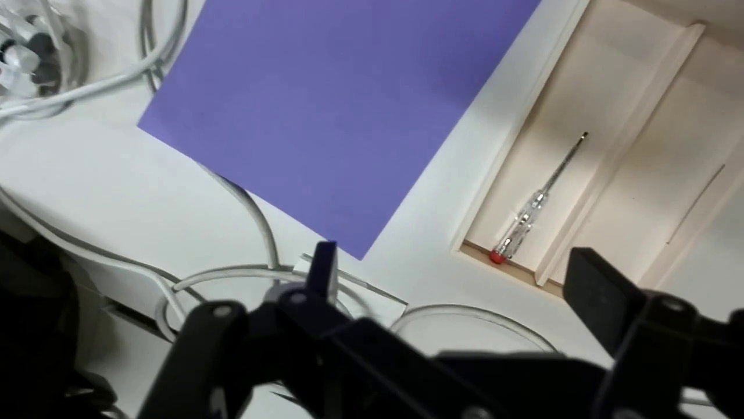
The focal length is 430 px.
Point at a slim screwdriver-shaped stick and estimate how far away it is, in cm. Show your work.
Location: (534, 206)
Opposite edges: (495, 262), (576, 152)
Size in pixels = √((576 − 495)² + (262 − 152)²) = 137 px
True size ≈ 12.7 cm
Distance from the camera = focal length × true size ÷ size in pixels = 430 × 12.7 ÷ 137 = 39.9 cm
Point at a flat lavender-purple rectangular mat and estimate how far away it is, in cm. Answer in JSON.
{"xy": [343, 110], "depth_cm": 40.8}
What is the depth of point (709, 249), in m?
0.388
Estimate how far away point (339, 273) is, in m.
0.452
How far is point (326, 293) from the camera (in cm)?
12.7
